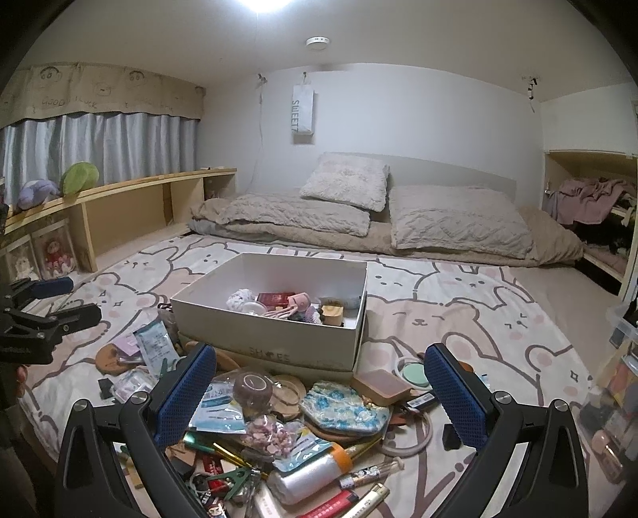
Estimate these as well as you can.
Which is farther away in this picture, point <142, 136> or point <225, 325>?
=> Point <142, 136>
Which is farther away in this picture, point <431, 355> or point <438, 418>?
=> Point <438, 418>
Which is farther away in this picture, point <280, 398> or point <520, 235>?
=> Point <520, 235>
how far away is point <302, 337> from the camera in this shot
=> 31.1 cm
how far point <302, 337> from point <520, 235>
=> 103.7 cm
